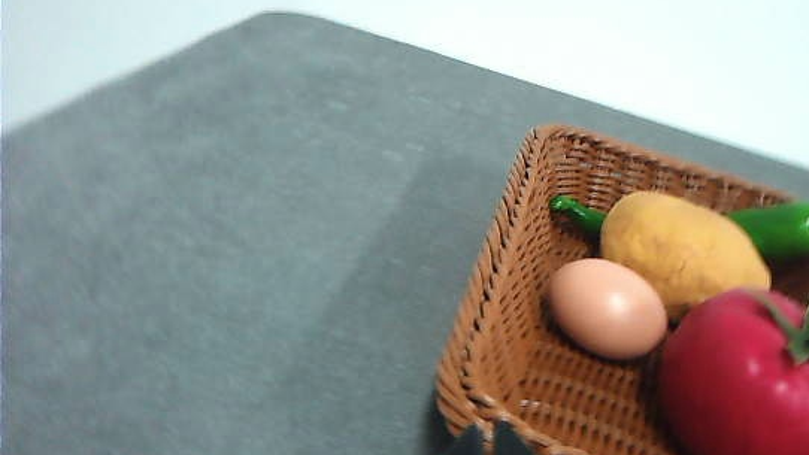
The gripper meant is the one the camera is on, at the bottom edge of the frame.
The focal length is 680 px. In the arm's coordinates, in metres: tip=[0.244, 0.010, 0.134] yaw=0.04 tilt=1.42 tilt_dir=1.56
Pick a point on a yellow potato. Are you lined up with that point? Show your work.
Yellow potato: pixel (679, 245)
Going straight down, the gripper lands: below the picture
Gap right in the picture ≈ 0.110 m
Gap up in the picture ≈ 0.212 m
Picture right, in the arm's axes = (cos(yaw), sin(yaw)) = (cos(0.04), sin(0.04)) = (0.999, 0.040)
Picture up, in the arm's axes = (-sin(yaw), cos(yaw)) = (-0.040, 0.999)
Move = gap right × picture right + gap up × picture up = 0.110 × (0.999, 0.040) + 0.212 × (-0.040, 0.999) = (0.101, 0.216) m
Target = tip + move = (0.244, 0.010) + (0.101, 0.216) = (0.345, 0.226) m
Length of the move = √(0.101² + 0.216²) = 0.238 m
Lined up (within 0.02 m)? 0.238 ≥ 0.02, so no
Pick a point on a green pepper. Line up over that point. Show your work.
Green pepper: pixel (790, 228)
Going straight down, the gripper lands: below the picture
Gap right in the picture ≈ 0.185 m
Gap up in the picture ≈ 0.257 m
Picture right, in the arm's axes = (cos(yaw), sin(yaw)) = (cos(0.04), sin(0.04)) = (0.999, 0.040)
Picture up, in the arm's axes = (-sin(yaw), cos(yaw)) = (-0.040, 0.999)
Move = gap right × picture right + gap up × picture up = 0.185 × (0.999, 0.040) + 0.257 × (-0.040, 0.999) = (0.175, 0.264) m
Target = tip + move = (0.244, 0.010) + (0.175, 0.264) = (0.419, 0.274) m
Length of the move = √(0.175² + 0.264²) = 0.317 m
Lined up to begin with (within 0.02 m)? 0.317 ≥ 0.02, so no
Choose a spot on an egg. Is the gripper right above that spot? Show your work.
Egg: pixel (605, 308)
Going straight down, the gripper lands: below the picture
Gap right in the picture ≈ 0.072 m
Gap up in the picture ≈ 0.171 m
Picture right, in the arm's axes = (cos(yaw), sin(yaw)) = (cos(0.04), sin(0.04)) = (0.999, 0.040)
Picture up, in the arm's axes = (-sin(yaw), cos(yaw)) = (-0.040, 0.999)
Move = gap right × picture right + gap up × picture up = 0.072 × (0.999, 0.040) + 0.171 × (-0.040, 0.999) = (0.065, 0.174) m
Target = tip + move = (0.244, 0.010) + (0.065, 0.174) = (0.309, 0.184) m
Length of the move = √(0.065² + 0.174²) = 0.186 m
Lined up (within 0.02 m)? 0.186 ≥ 0.02, so no
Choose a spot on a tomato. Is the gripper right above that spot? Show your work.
Tomato: pixel (769, 393)
Going straight down, the gripper lands: below the picture
Gap right in the picture ≈ 0.116 m
Gap up in the picture ≈ 0.101 m
Picture right, in the arm's axes = (cos(yaw), sin(yaw)) = (cos(0.04), sin(0.04)) = (0.999, 0.040)
Picture up, in the arm's axes = (-sin(yaw), cos(yaw)) = (-0.040, 0.999)
Move = gap right × picture right + gap up × picture up = 0.116 × (0.999, 0.040) + 0.101 × (-0.040, 0.999) = (0.112, 0.106) m
Target = tip + move = (0.244, 0.010) + (0.112, 0.106) = (0.356, 0.116) m
Length of the move = √(0.112² + 0.106²) = 0.154 m
Lined up (within 0.02 m)? 0.154 ≥ 0.02, so no
